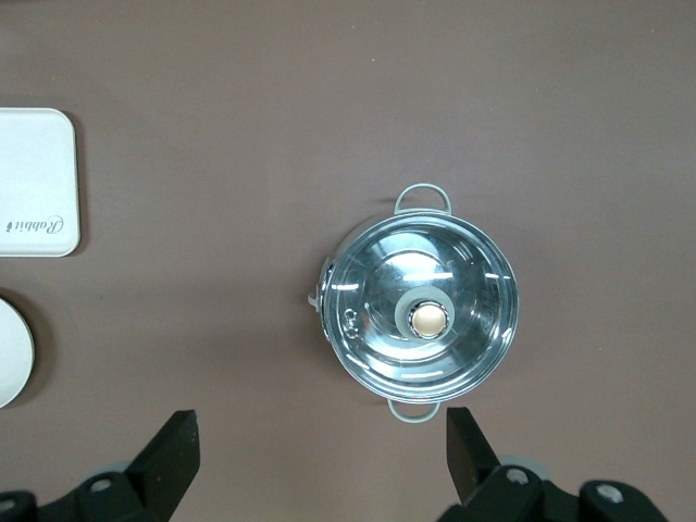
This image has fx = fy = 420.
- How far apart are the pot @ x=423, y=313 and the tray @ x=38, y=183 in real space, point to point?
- About 0.601 m.
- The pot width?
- Something like 0.243 m.
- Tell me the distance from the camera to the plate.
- About 0.644 m from the camera.
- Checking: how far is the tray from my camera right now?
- 0.629 m, roughly.
